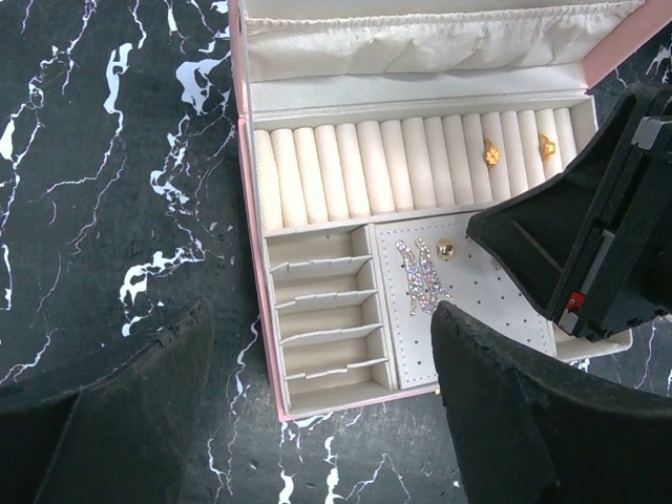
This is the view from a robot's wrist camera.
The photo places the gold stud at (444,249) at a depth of 10.8 inches.
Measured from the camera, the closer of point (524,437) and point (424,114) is point (524,437).
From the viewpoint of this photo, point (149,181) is 12.4 inches away.
